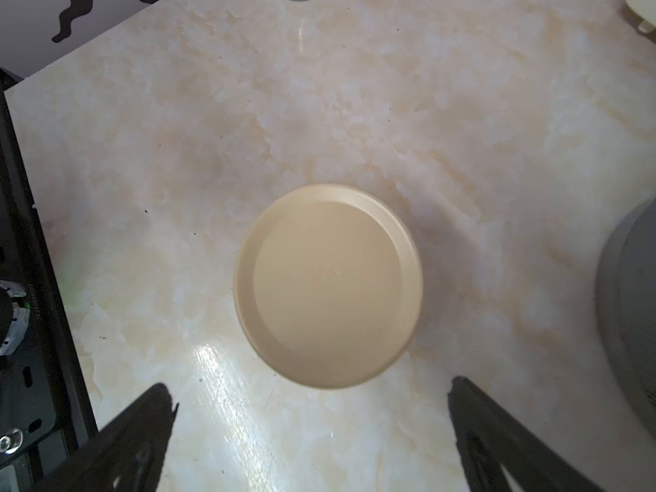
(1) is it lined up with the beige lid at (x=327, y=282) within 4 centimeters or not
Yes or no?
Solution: Yes
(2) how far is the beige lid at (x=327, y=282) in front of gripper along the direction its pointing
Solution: Around 0.033 meters forward.
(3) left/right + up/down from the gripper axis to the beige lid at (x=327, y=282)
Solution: It's 0.006 meters right and 0.020 meters up.
